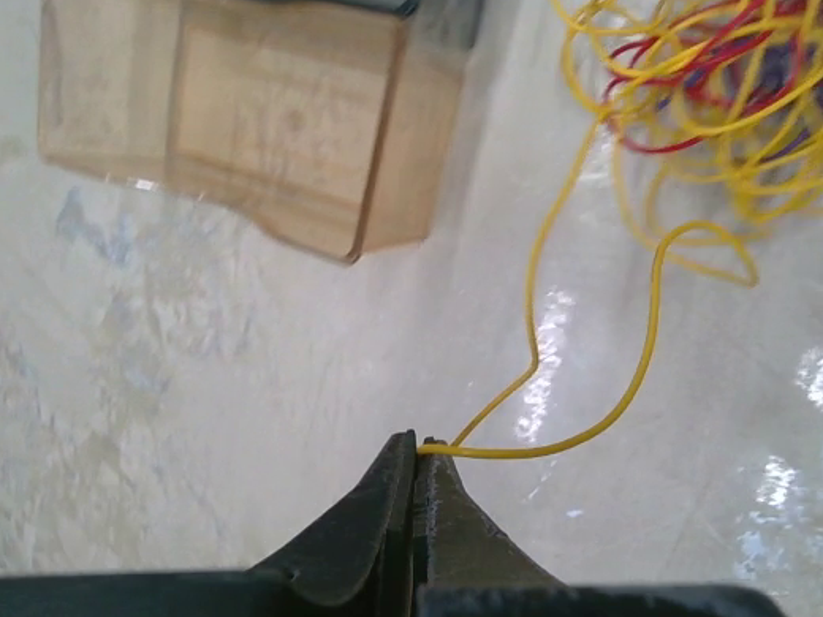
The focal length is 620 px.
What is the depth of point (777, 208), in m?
0.219
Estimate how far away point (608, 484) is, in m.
0.263
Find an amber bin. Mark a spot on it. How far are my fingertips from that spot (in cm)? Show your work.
Where the fingertips would meet: pixel (419, 447), depth: about 14.8 cm
Amber bin: pixel (304, 117), depth: about 28.0 cm
Forward = object depth - fingertip depth = 28.0 - 14.8 = 13.2 cm
Right of the fingertips: about -6.0 cm
Down from the fingertips: about -12.8 cm
Straight-line distance = sqrt(forward^2 + right^2 + down^2) = sqrt(13.2^2 + (-6.0)^2 + (-12.8)^2) = 19.3 cm
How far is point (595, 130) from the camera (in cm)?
23.6
